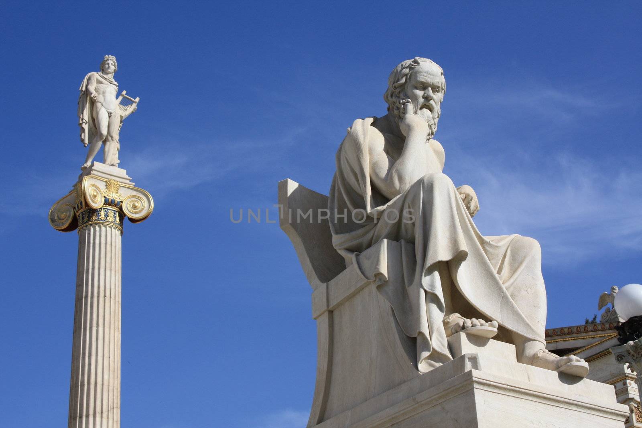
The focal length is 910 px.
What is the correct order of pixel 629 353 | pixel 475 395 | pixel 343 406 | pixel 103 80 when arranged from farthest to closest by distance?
pixel 103 80 > pixel 629 353 > pixel 343 406 > pixel 475 395

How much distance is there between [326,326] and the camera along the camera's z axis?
702 cm

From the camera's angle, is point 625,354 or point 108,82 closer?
point 625,354

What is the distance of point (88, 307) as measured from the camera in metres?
16.3

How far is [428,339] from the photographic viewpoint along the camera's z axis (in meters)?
5.83

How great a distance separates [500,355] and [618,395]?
35.2 ft

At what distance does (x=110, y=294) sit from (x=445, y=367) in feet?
39.0

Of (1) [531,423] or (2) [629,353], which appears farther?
(2) [629,353]

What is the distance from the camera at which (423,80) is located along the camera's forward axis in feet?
23.7

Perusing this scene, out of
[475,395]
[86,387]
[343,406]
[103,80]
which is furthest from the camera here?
[103,80]

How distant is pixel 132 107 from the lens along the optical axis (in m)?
19.8

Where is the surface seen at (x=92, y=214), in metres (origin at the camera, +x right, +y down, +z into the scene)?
(-4.34, 0.02, 17.31)

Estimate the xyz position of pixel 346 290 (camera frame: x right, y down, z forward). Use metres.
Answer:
(0.19, 0.57, 6.79)

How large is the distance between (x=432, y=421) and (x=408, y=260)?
1167 mm

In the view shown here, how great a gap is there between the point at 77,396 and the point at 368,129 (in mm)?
10212

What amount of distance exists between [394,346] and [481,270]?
0.80m

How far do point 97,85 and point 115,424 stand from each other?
7.44 m

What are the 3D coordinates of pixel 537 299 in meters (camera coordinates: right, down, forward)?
(1.51, 0.59, 6.37)

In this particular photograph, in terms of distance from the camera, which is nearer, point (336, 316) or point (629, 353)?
point (336, 316)

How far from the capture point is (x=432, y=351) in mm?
5805

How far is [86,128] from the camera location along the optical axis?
18.9 m

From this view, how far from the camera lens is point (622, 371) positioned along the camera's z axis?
16.0m

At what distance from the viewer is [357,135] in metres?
6.91
